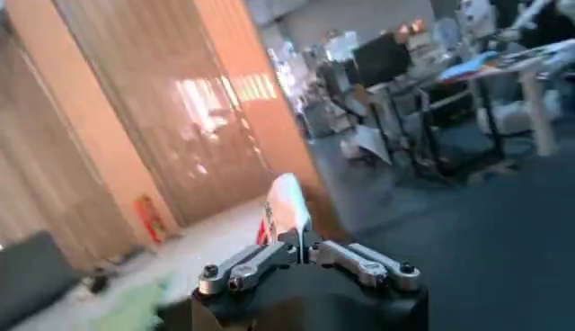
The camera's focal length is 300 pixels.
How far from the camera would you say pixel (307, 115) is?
about 606.9 cm

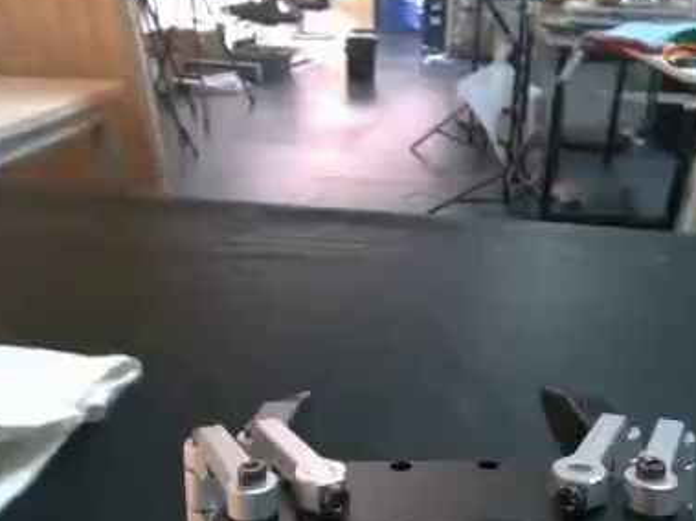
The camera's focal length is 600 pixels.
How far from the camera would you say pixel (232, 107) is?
about 454.4 cm

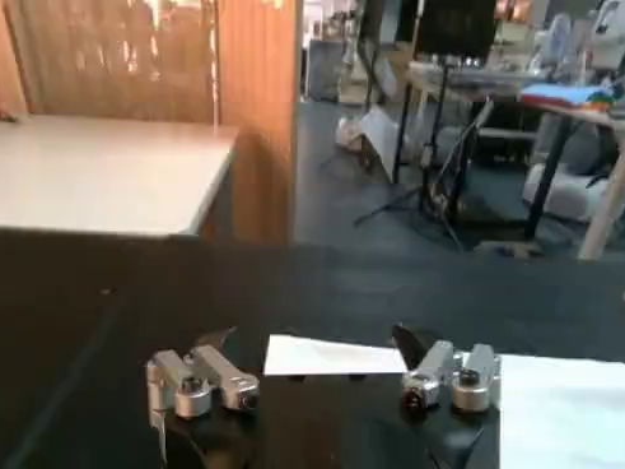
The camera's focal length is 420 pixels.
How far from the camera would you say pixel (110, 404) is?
about 27.8 cm

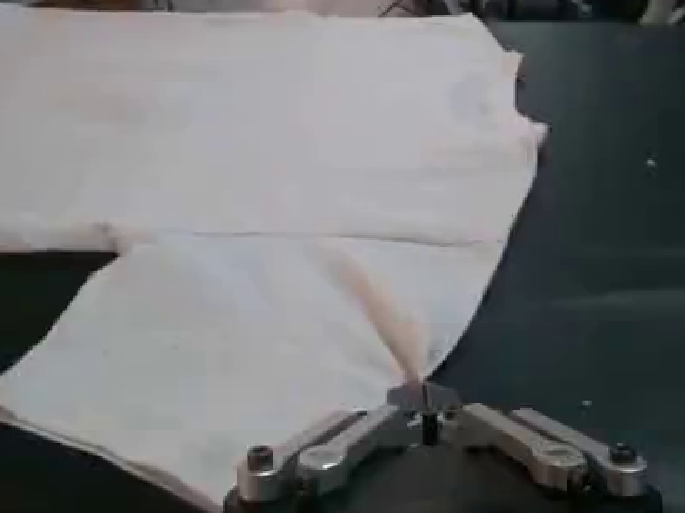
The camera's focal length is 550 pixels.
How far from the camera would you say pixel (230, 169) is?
about 35.4 cm

